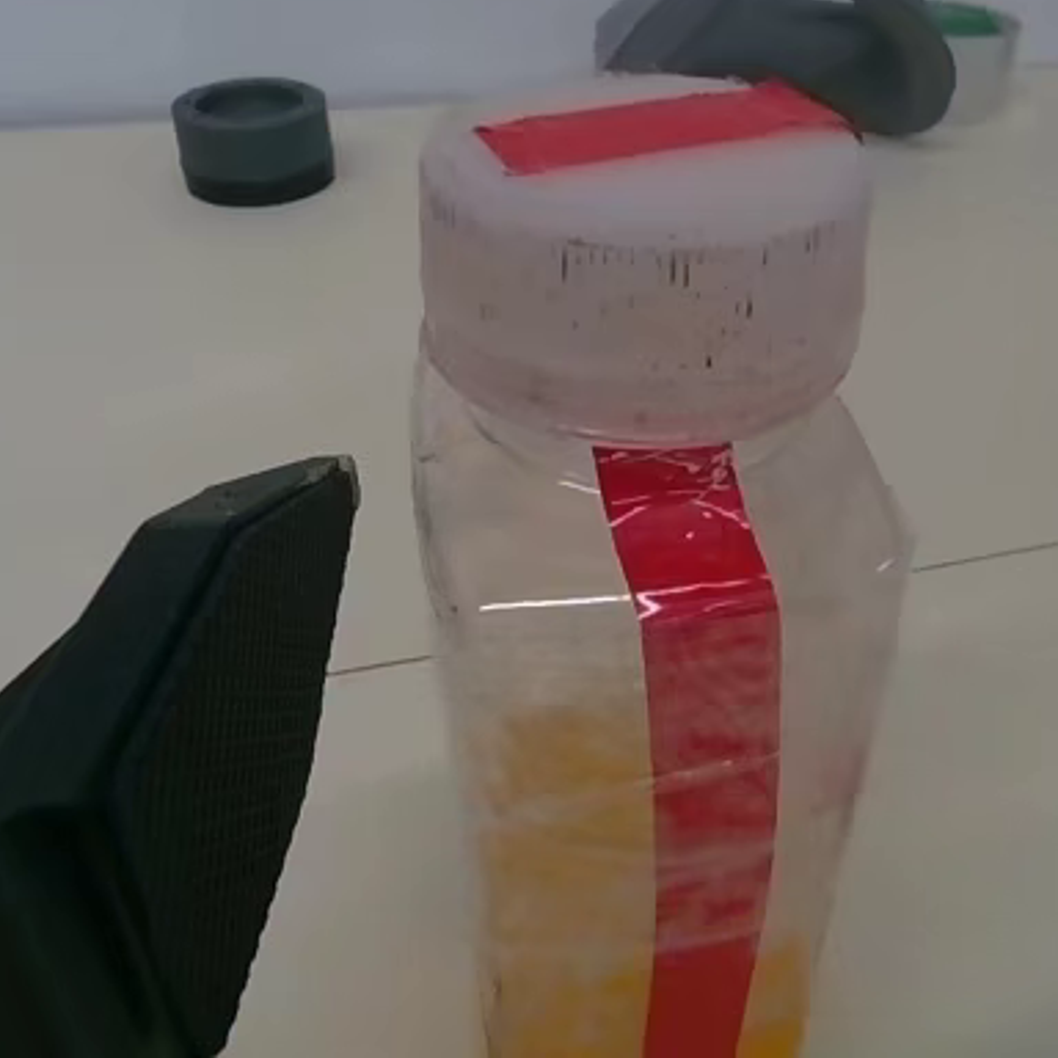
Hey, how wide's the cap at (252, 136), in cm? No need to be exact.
Around 6 cm across.

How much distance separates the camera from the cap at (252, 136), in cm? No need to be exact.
I'd estimate 43 cm.

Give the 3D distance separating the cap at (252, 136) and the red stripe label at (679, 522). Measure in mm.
Straight line: 401 mm.

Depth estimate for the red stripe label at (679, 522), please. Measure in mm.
I'd estimate 84 mm.

